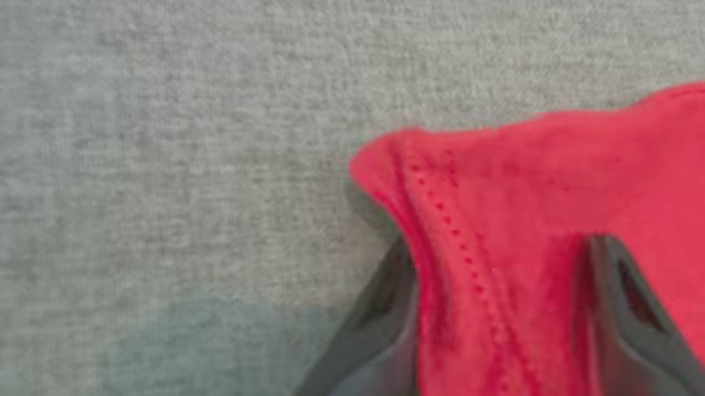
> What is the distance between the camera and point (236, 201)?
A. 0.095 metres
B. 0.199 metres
A. 0.095 metres
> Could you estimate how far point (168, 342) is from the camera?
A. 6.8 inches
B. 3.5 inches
B. 3.5 inches
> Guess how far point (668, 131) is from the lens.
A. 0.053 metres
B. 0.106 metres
B. 0.106 metres
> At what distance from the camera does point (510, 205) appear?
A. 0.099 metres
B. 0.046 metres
A. 0.099 metres
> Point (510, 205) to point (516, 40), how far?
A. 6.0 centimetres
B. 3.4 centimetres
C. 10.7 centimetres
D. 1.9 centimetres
B. 3.4 centimetres
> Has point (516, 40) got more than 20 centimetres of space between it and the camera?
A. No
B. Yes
A. No
